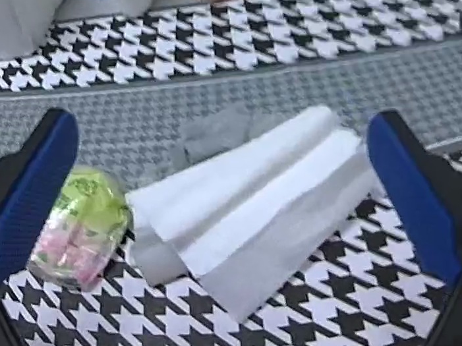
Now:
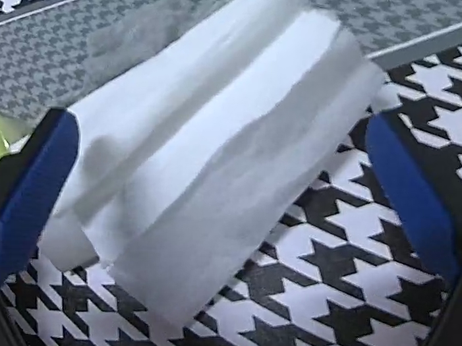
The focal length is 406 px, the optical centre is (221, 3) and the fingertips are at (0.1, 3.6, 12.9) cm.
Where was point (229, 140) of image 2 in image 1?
[290, 201]
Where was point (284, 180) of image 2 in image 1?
[318, 230]
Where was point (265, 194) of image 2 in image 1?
[305, 237]
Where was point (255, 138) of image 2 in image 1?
[305, 201]
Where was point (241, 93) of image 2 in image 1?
[298, 174]
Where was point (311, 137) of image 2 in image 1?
[336, 205]
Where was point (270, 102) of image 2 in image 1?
[317, 181]
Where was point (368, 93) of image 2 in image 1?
[369, 184]
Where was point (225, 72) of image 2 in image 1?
[289, 161]
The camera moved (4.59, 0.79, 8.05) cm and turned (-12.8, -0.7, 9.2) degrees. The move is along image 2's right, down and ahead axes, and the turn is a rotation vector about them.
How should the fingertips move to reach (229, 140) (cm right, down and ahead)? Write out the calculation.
Same point in image 1: (290, 201)
Lens distortion: too large to triangulate
Estimated depth ~ 11.2 cm
Right of the camera = (x - centre x) * depth / focal length = (229 - 221) * 11.2 / 406 = 0.2 cm
Down from the camera = (y - centre y) * depth / focal length = (140 - 3) * 11.2 / 406 = 3.8 cm
Offset = (right, down, depth) - fingertips = (0.2, 3.8, 11.2) - (0.1, 3.6, 12.9) = (0.1, 0.2, -1.7) cm
Is that point where the fingertips would close? yes
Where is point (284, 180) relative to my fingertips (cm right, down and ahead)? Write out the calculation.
Same point in image 1: (318, 230)
Lens distortion: too large to triangulate
Estimated depth ~ 12.0 cm
Right of the camera ~ 2.0 cm
Down from the camera ~ 5.7 cm
Offset = (right, down, depth) - fingertips = (2.0, 5.7, 12.0) - (0.1, 3.6, 12.9) = (1.9, 2.1, -0.9) cm
Is that point where the fingertips would close? maybe
